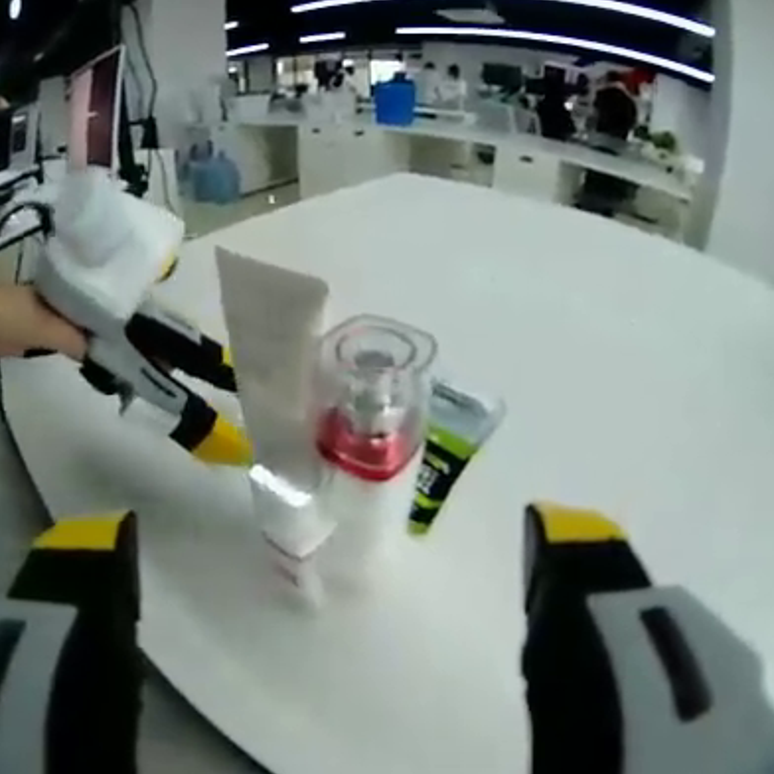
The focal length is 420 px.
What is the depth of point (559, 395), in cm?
34.5
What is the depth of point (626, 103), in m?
2.586
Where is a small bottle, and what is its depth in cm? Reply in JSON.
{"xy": [376, 360], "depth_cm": 14.1}
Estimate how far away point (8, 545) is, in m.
0.210
